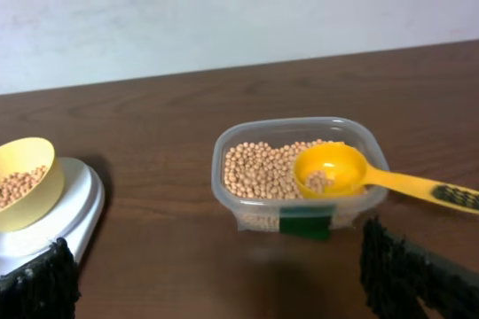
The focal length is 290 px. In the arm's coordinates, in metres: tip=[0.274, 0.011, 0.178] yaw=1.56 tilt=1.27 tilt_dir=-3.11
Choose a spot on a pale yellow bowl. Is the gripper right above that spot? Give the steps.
Pale yellow bowl: pixel (28, 153)
Going straight down, the gripper lands: below the image
Gap right in the image ≈ -0.246 m
Gap up in the image ≈ 0.222 m
Image right, in the arm's axes = (cos(yaw), sin(yaw)) = (cos(1.56), sin(1.56)) = (0.011, 1.000)
Image up, in the arm's axes = (-sin(yaw), cos(yaw)) = (-1.000, 0.011)
Move = gap right × image right + gap up × image up = -0.246 × (0.011, 1.000) + 0.222 × (-1.000, 0.011) = (-0.225, -0.244) m
Target = tip + move = (0.274, 0.011) + (-0.225, -0.244) = (0.049, -0.233) m
Length of the move = √((-0.225)² + (-0.244)²) = 0.332 m
Lined up (within 0.02 m)? 0.332 ≥ 0.02, so no
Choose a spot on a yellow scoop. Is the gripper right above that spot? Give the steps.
Yellow scoop: pixel (333, 158)
Going straight down, the gripper lands: below the image
Gap right in the image ≈ 0.105 m
Gap up in the image ≈ 0.161 m
Image right, in the arm's axes = (cos(yaw), sin(yaw)) = (cos(1.56), sin(1.56)) = (0.011, 1.000)
Image up, in the arm's axes = (-sin(yaw), cos(yaw)) = (-1.000, 0.011)
Move = gap right × image right + gap up × image up = 0.105 × (0.011, 1.000) + 0.161 × (-1.000, 0.011) = (-0.160, 0.107) m
Target = tip + move = (0.274, 0.011) + (-0.160, 0.107) = (0.114, 0.118) m
Length of the move = √((-0.160)² + 0.107²) = 0.192 m
Lined up (within 0.02 m)? 0.192 ≥ 0.02, so no
